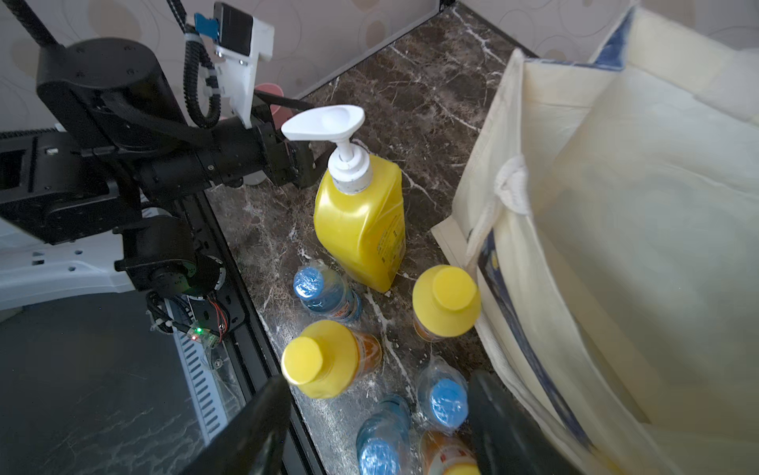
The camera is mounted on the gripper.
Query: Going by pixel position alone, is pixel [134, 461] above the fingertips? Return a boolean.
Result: false
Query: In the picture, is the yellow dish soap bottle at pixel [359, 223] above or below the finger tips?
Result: above
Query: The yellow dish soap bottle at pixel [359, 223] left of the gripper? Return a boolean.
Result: true
